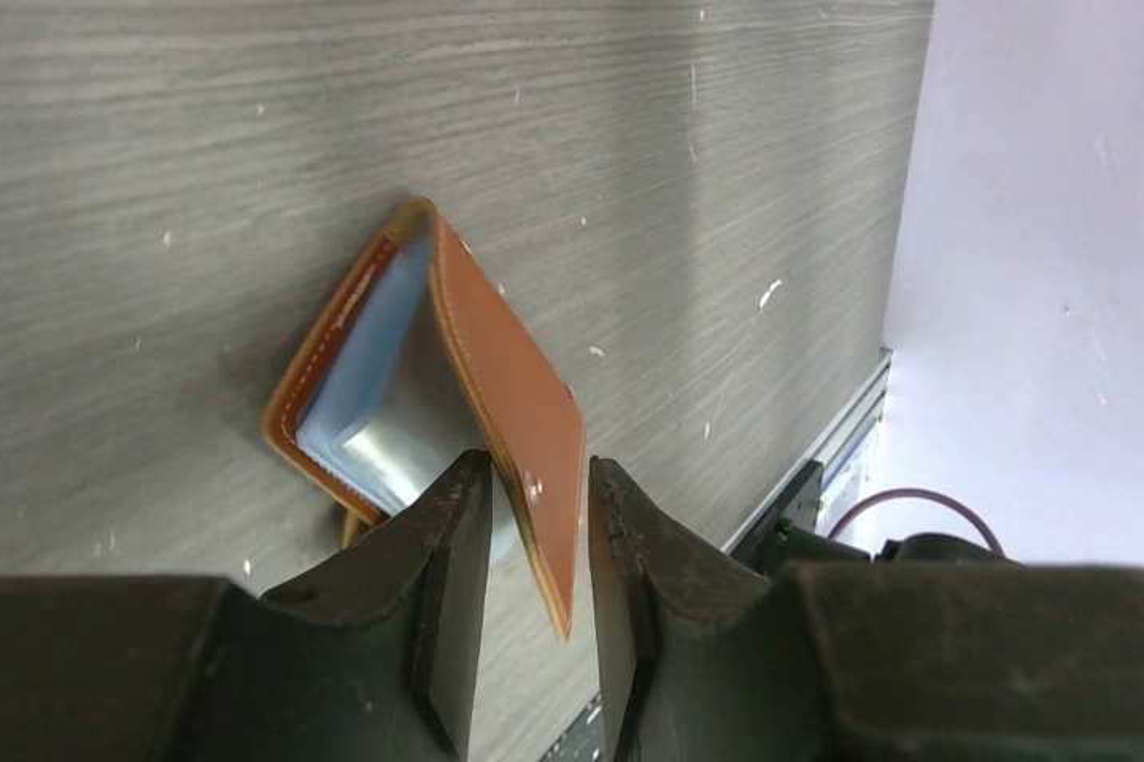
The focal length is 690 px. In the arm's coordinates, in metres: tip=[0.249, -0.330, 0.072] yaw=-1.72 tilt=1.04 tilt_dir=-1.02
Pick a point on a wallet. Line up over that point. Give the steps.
Wallet: pixel (420, 380)
Spot straight below the gripper: (527, 464)
Error right in the image ≈ -0.004 m
Error up in the image ≈ 0.016 m
Image right, in the arm's axes = (cos(yaw), sin(yaw)) = (cos(-1.72), sin(-1.72)) = (-0.149, -0.989)
Image up, in the arm's axes = (-sin(yaw), cos(yaw)) = (0.989, -0.149)
Move = error right × image right + error up × image up = -0.004 × (-0.149, -0.989) + 0.016 × (0.989, -0.149) = (0.016, 0.002) m
Goal = tip + move = (0.249, -0.330) + (0.016, 0.002) = (0.265, -0.328) m
Length of the move = √(0.016² + 0.002²) = 0.016 m
Already lined up (within 0.02 m)? 0.016 < 0.02, so yes
